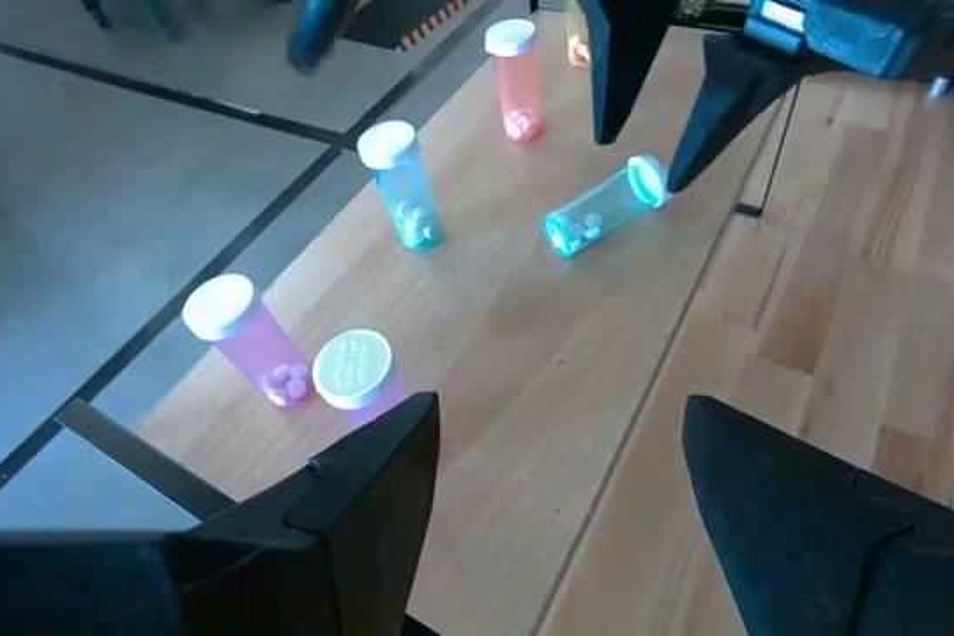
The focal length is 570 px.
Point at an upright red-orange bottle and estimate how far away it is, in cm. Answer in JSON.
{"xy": [516, 80], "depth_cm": 31.1}
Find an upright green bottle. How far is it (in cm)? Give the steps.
Location: (400, 182)
Edges: (381, 122), (417, 249)
Apparent span = √((417 − 381)² + (249 − 122)²) = 132 px
Real span ≈ 6.5 cm
Depth = focal length × real span ÷ apparent span = 570 × 6.5 ÷ 132 = 28.1 cm
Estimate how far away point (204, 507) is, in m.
0.19
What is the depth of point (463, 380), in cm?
24.4
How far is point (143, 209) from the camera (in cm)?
196.6
